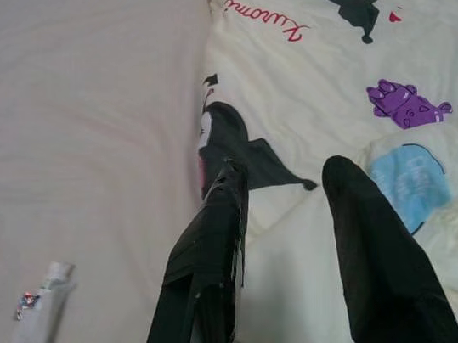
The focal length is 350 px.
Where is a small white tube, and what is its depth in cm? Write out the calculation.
Position in the image: (44, 304)
Edges: (21, 296), (63, 310)
Apparent size = √((63 − 21)² + (310 − 296)²) = 44 px
True size ≈ 2.9 cm
Distance from the camera = focal length × true size / apparent size = 350 × 2.9 / 44 = 23.1 cm
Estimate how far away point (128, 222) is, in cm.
25.4
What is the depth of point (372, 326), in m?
0.069
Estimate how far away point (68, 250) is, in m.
0.241
